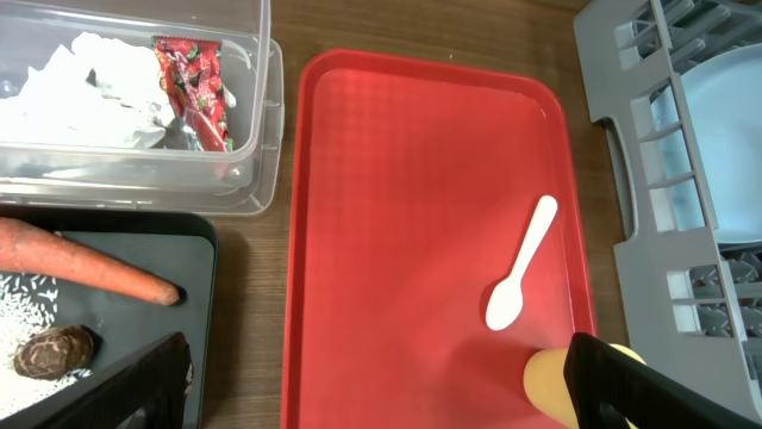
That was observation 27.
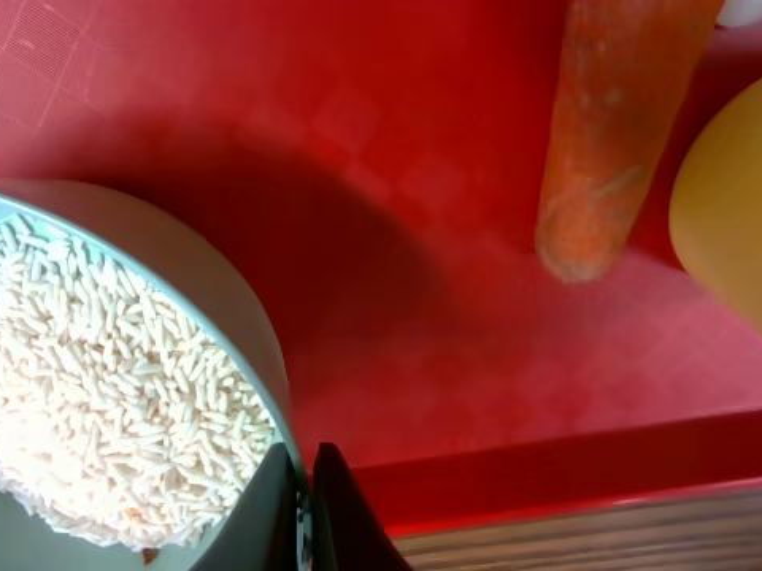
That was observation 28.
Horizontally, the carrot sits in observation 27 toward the left.
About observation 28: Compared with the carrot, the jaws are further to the left in the image.
